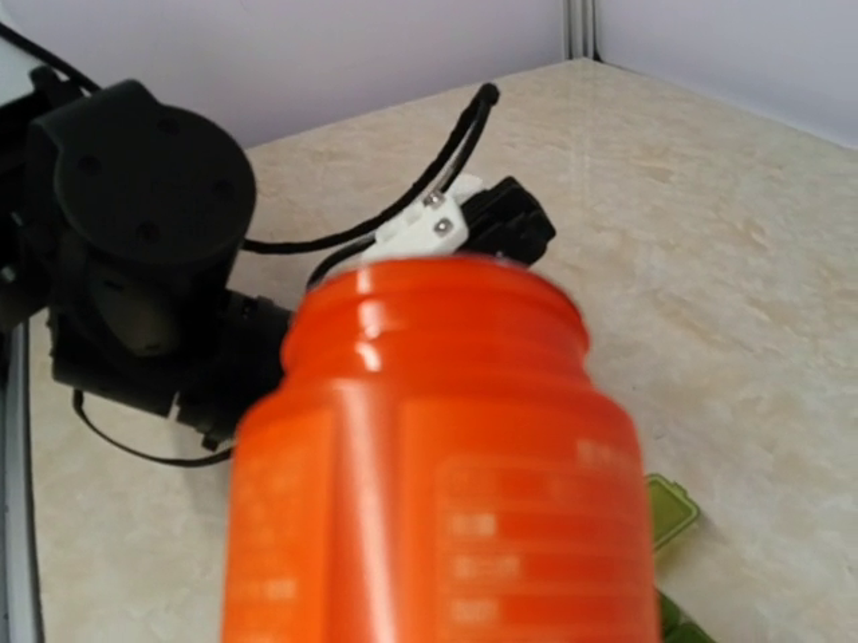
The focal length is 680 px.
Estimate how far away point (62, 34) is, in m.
0.612
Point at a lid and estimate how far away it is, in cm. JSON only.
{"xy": [675, 509], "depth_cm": 27.1}
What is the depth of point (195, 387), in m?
0.239
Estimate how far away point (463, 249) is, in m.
0.231
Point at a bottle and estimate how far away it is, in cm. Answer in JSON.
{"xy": [439, 485], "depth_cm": 6.0}
